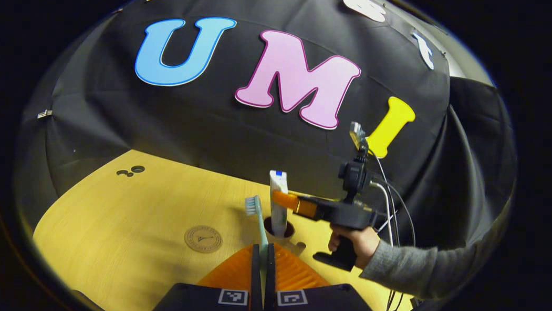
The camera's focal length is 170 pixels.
Which is nearer to us in this shot, the spot at <175, 206> or the round coaster at <203, 239>?
A. the round coaster at <203, 239>
B. the spot at <175, 206>
Answer: A.
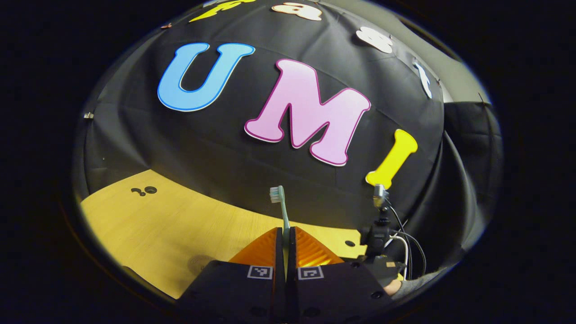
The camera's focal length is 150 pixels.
Which is nearer to us in this shot, the spot at <226, 158> or the spot at <299, 267>?
A. the spot at <226, 158>
B. the spot at <299, 267>
Answer: B.
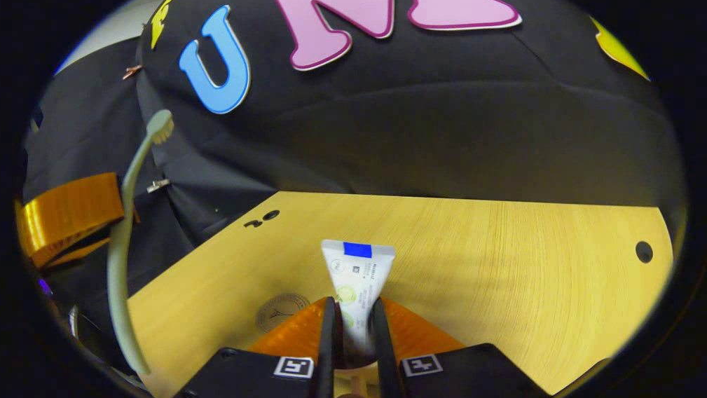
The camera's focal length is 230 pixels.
Which is nearer to us in this shot, the white toothpaste tube at <357, 270> or the spot at <230, 110>?
A. the white toothpaste tube at <357, 270>
B. the spot at <230, 110>
Answer: A.
